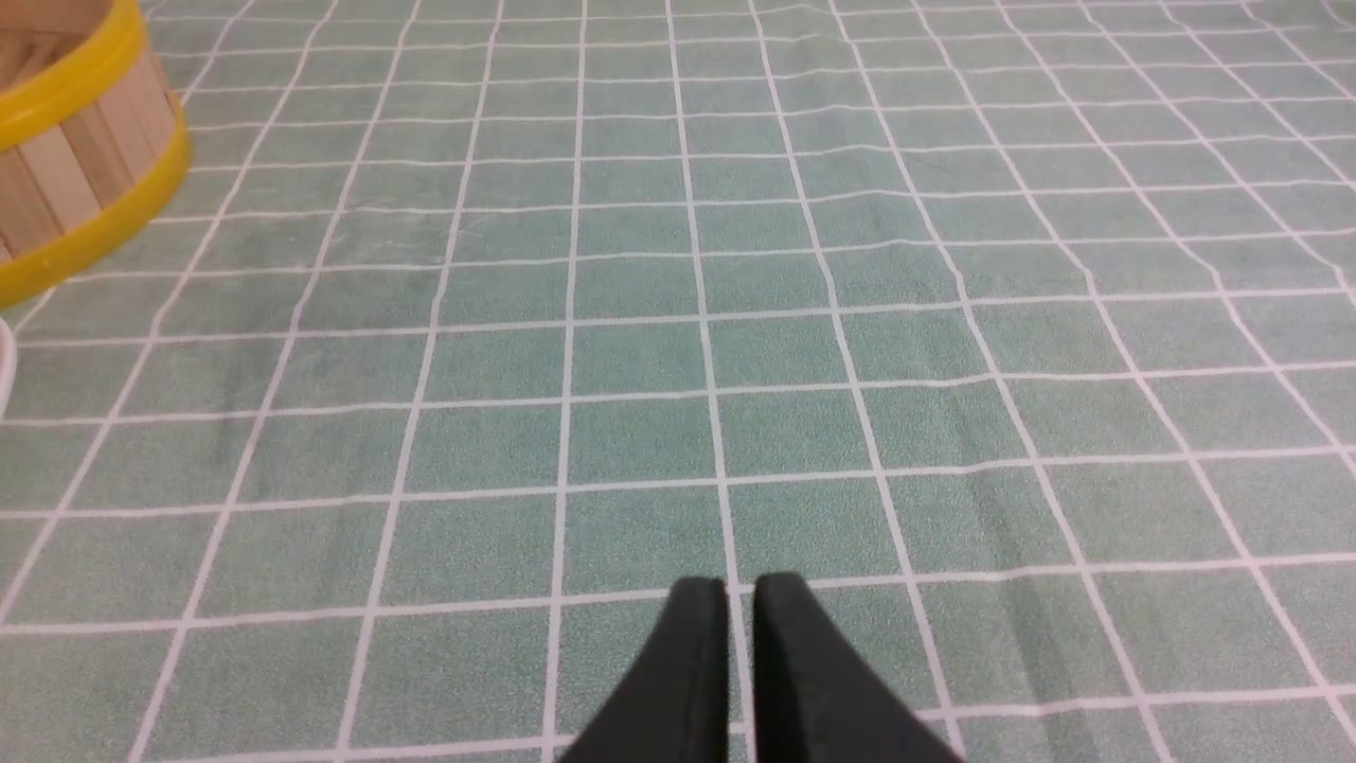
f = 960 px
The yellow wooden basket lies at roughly thirty-seven centimetres from the camera.
